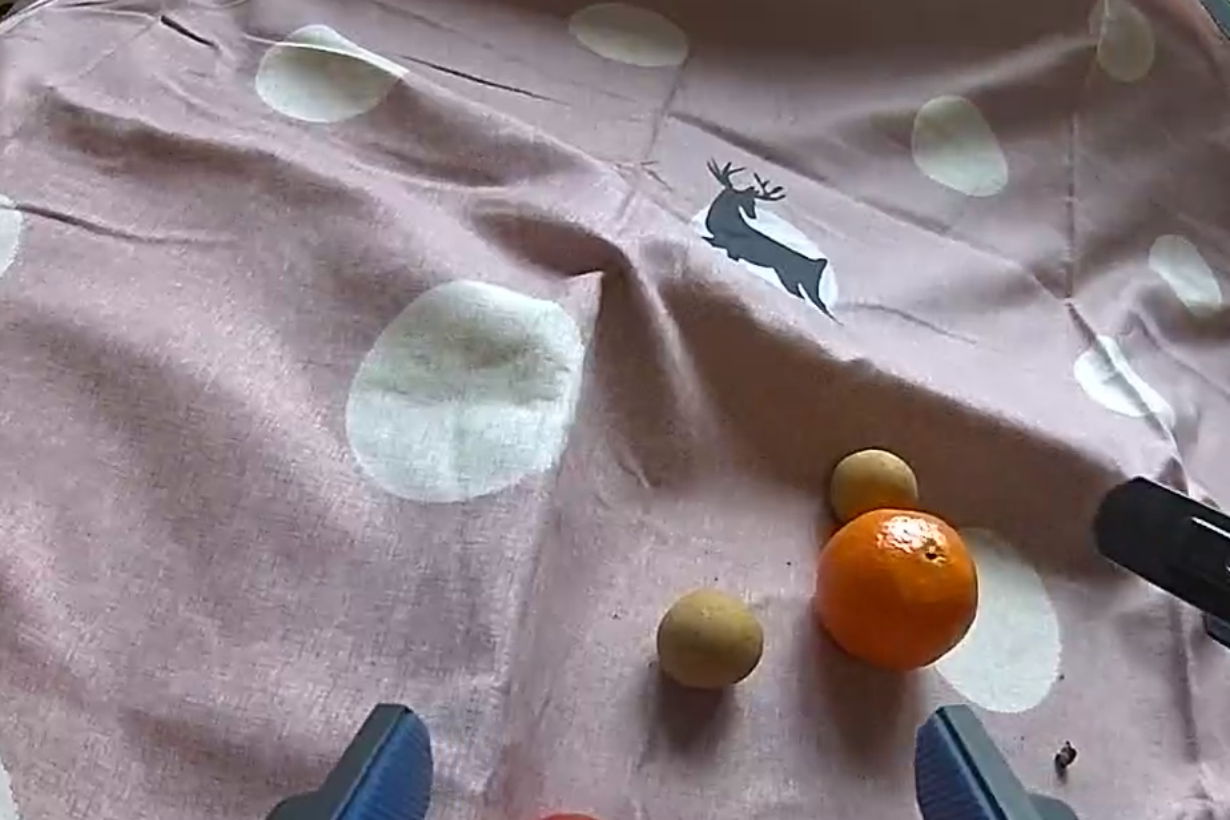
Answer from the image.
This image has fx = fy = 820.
Question: How far is the bigger orange from me, looking through this camera?
Answer: 20.7 centimetres.

Question: Is the breadth of the bigger orange smaller than 2.5 centimetres? Return a boolean.
Answer: False

Question: Give me the depth of the pink spotted cloth at (306,325).
Answer: 21.1 centimetres.

